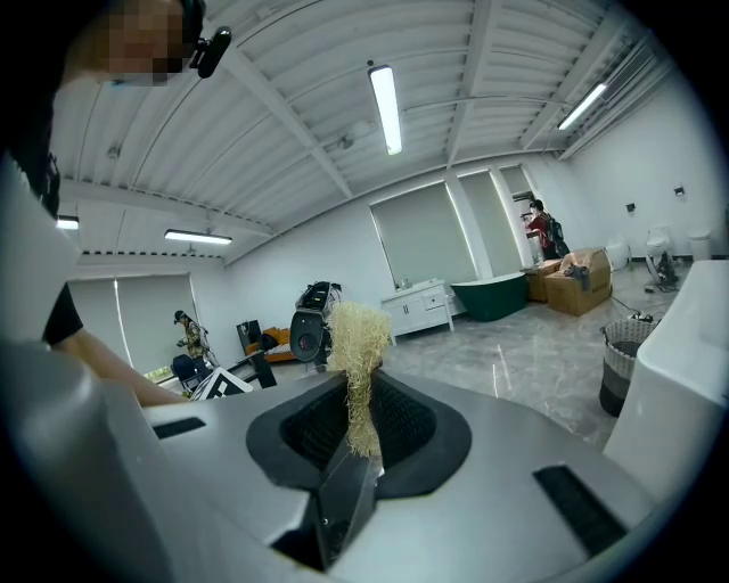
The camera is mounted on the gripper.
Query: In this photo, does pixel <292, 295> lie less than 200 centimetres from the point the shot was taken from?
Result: No.
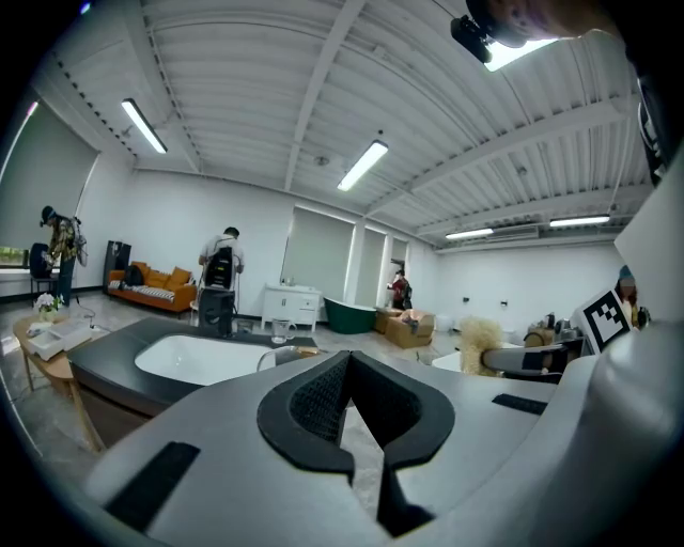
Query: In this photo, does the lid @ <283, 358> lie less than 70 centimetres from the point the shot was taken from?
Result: Yes.
